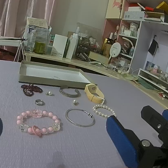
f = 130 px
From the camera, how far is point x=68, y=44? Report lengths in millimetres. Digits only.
1076
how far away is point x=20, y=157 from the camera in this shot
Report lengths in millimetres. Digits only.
145
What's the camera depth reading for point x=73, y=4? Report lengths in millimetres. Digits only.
1202
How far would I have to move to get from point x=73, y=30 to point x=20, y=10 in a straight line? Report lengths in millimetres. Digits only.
630
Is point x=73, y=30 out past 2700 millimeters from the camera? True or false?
false
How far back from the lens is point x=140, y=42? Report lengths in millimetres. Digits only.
1102
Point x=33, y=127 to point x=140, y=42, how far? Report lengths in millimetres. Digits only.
1213
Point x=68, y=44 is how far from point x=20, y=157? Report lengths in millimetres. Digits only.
1043
